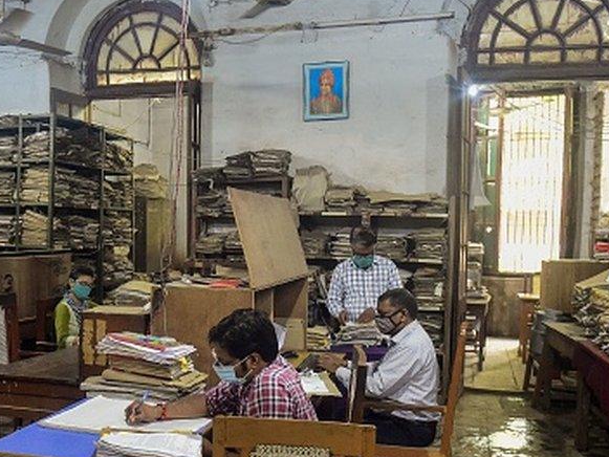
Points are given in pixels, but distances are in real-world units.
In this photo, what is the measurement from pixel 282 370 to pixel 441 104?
5061 mm

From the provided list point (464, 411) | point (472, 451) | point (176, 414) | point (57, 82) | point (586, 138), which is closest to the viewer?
point (176, 414)

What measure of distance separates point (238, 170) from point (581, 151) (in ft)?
22.1

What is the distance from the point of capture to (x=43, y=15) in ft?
27.1

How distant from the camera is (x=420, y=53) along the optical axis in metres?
7.45

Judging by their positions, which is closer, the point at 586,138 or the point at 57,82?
the point at 57,82

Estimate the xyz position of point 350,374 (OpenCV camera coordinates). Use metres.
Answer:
(0.24, 0.77, 3.88)

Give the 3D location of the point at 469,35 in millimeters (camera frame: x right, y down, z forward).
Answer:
(1635, -1932, 7764)

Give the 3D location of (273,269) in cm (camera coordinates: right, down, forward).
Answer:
(-17, 22, 396)

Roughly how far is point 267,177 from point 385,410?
3.56m

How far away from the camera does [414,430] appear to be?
411 centimetres

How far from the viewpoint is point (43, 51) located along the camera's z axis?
25.9 feet

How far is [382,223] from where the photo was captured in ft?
24.4

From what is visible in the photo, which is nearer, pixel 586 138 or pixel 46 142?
pixel 46 142

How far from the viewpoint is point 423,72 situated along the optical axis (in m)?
7.44

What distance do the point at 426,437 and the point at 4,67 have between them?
6570 mm

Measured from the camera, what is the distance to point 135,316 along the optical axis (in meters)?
3.61

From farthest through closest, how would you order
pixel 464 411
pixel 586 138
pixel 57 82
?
1. pixel 586 138
2. pixel 57 82
3. pixel 464 411

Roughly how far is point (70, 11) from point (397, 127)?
401 centimetres

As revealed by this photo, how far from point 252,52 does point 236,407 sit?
17.9 feet

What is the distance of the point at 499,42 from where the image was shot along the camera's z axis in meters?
7.76

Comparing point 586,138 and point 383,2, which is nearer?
point 383,2

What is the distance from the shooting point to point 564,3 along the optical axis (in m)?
7.63
